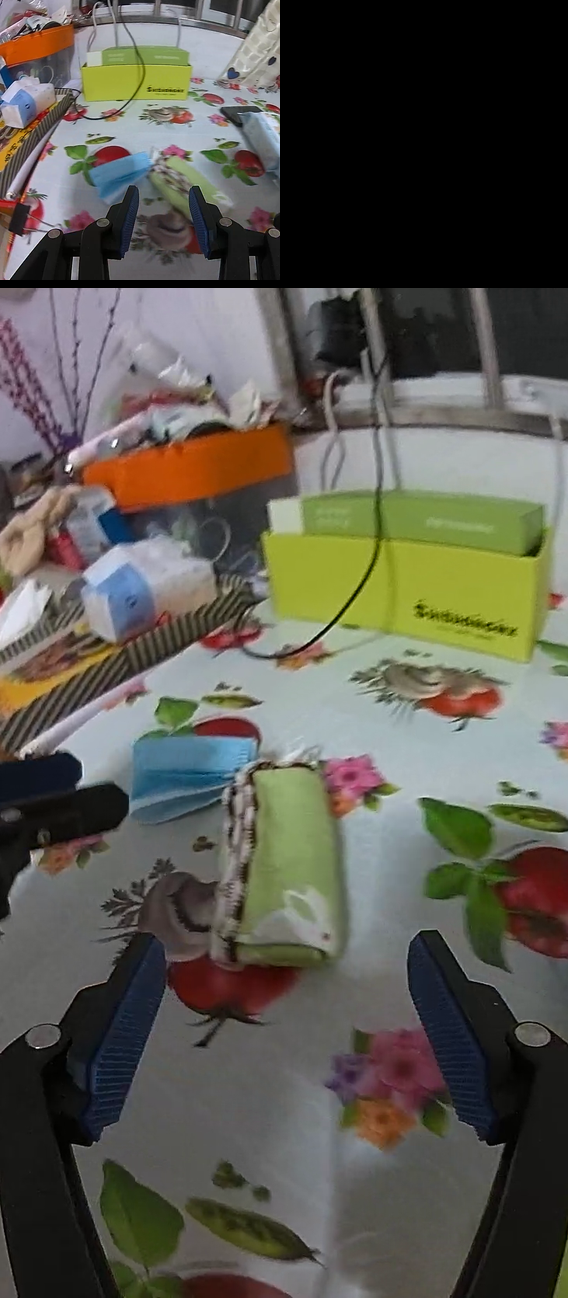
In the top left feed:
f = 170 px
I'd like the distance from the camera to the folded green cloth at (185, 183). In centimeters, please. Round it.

19

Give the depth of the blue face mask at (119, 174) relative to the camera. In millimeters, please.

209

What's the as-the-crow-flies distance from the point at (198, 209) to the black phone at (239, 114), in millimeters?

330

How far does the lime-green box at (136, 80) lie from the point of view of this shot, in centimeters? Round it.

39

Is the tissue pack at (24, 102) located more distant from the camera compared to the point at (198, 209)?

Yes.

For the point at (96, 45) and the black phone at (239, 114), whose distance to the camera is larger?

point at (96, 45)

